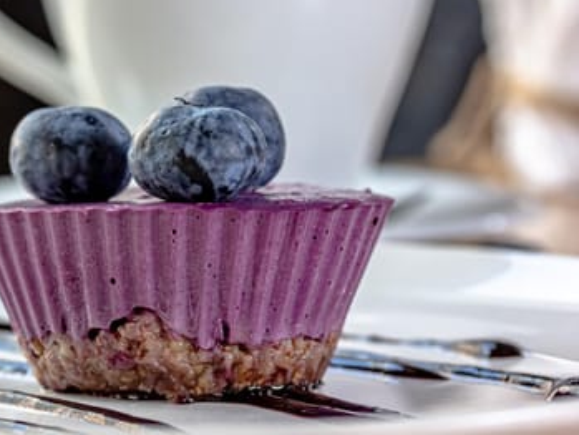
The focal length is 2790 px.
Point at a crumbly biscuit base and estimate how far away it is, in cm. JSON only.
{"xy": [170, 361], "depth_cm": 36.7}
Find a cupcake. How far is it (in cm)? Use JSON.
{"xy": [181, 288], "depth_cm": 36.5}
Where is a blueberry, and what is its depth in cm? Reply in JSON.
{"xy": [196, 153], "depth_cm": 35.7}
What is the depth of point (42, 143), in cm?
37.6
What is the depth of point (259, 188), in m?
0.379
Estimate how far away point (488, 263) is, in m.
0.432
